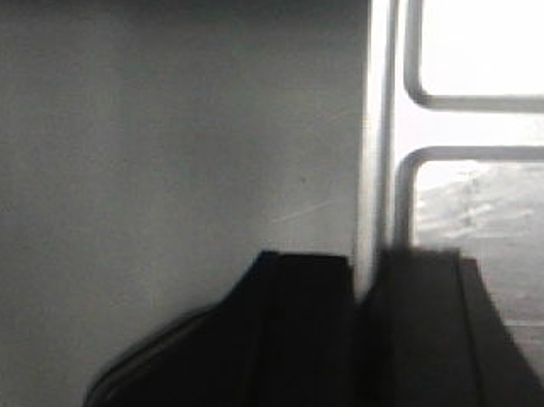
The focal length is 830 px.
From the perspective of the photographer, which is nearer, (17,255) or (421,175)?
(421,175)

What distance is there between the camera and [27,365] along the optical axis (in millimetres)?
969

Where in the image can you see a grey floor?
(82, 155)

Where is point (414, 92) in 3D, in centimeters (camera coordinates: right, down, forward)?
(2.2, -1.7, 12.8)

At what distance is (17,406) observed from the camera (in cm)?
97.4

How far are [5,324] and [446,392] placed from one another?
0.936 meters

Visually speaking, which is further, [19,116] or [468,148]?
[19,116]

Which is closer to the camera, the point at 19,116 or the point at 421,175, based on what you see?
the point at 421,175

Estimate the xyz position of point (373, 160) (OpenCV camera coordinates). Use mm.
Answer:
(15, -7, 127)

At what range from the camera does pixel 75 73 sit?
3.032 ft

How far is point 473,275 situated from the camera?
0.114m

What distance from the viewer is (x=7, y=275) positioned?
3.136ft

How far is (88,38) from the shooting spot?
91.5 centimetres

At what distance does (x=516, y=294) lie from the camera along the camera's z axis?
0.455 ft

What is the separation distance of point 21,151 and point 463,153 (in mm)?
863

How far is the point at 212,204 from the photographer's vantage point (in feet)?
3.097

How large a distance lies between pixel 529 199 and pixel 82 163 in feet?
2.768

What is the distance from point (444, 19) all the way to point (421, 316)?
4.9 centimetres
